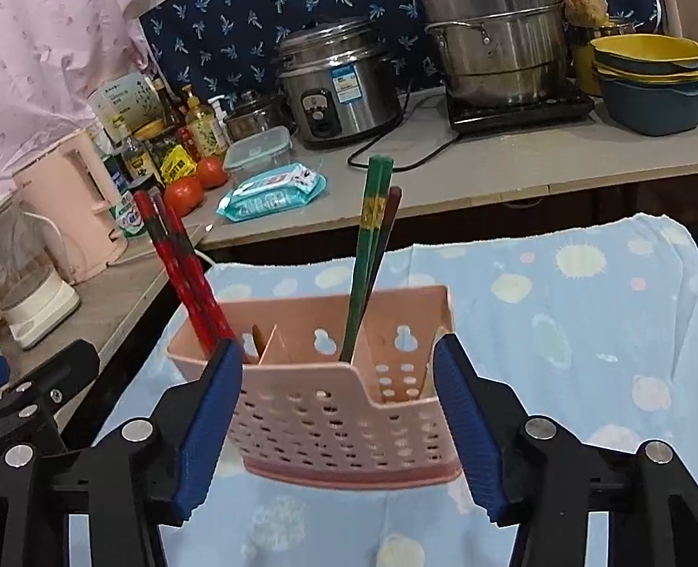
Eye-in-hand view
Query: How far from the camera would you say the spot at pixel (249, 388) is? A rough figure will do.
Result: It's roughly 26 cm from the lens.
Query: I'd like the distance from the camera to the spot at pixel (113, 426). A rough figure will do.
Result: The depth is 42 cm.
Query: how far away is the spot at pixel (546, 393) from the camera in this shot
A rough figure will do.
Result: It's roughly 33 cm from the lens.
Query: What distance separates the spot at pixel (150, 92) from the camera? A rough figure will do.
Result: The depth is 111 cm.
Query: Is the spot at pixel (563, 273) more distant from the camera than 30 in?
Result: no
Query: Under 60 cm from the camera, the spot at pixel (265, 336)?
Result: yes
